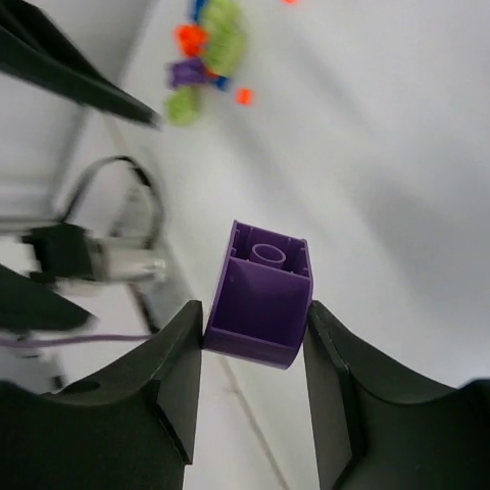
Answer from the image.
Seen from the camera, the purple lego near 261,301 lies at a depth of 14cm.
